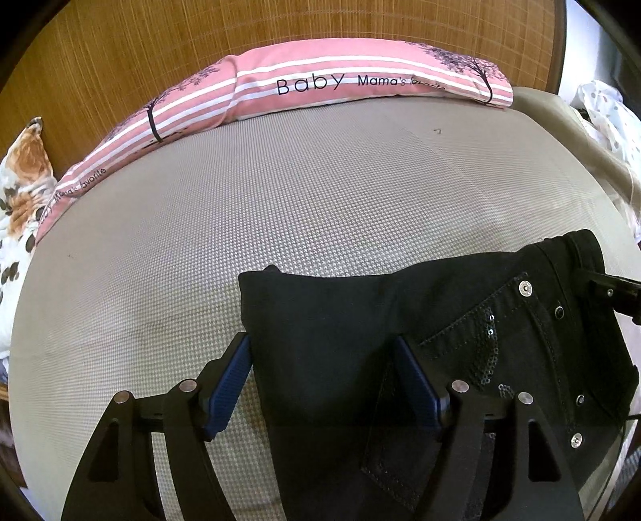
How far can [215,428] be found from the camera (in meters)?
0.063

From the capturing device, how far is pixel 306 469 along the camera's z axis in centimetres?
9.0

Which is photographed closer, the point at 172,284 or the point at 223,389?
the point at 223,389

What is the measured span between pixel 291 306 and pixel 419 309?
0.065 metres

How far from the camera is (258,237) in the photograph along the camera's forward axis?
18.8cm

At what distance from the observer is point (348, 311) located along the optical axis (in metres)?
0.120

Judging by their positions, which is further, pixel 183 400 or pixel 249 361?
pixel 249 361

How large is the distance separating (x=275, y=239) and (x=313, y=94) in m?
0.244

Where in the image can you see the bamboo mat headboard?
(120, 60)

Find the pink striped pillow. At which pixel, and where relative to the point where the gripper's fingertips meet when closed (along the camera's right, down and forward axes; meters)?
[321, 80], offset (0.000, -0.300, 0.134)

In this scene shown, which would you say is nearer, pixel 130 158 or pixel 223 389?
pixel 223 389

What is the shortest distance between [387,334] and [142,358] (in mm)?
172

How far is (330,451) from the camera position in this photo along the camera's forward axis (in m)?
0.094

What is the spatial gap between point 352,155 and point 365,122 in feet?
0.282

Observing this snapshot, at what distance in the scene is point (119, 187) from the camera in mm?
264

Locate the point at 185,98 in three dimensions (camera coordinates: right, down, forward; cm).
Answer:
(-19.1, -24.6, 24.4)

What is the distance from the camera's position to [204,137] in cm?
28.5

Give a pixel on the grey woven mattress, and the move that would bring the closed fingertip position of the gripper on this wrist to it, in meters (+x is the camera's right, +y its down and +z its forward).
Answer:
(281,200), offset (-0.035, -0.098, 0.076)

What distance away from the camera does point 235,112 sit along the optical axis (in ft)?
0.922

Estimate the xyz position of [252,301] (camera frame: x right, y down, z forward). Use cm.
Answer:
(-3.5, 1.4, 12.2)
